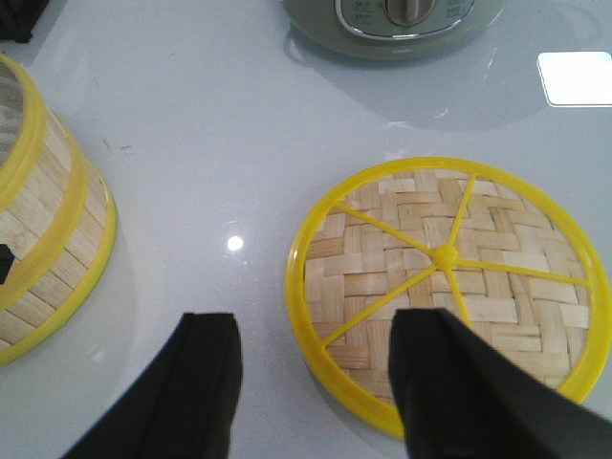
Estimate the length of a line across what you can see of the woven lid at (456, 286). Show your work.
True size ≈ 22.0 cm
Opposite edges: (291, 319), (596, 259)
Apparent size = √((596 - 291)² + (319 - 259)²) = 311 px
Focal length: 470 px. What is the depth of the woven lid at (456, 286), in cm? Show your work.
Depth = focal length · true size / apparent size = 470 · 22.0 / 311 = 33.2 cm
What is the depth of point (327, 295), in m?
0.33
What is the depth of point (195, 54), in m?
0.54
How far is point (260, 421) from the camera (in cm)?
31.7
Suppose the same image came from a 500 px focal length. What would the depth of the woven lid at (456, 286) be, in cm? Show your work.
Depth = focal length · true size / apparent size = 500 · 22.0 / 311 = 35.4 cm
